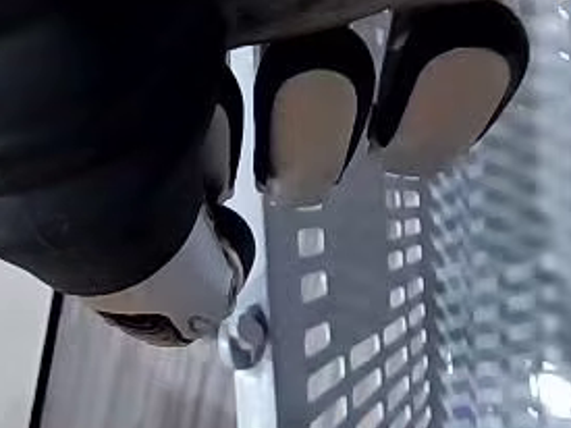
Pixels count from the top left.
Point (360, 410) lies at roughly twenty-five centimetres from the camera.
Point (117, 279) appears at a camera distance of eight centimetres.
Point (333, 125) has a depth from the camera of ten centimetres.
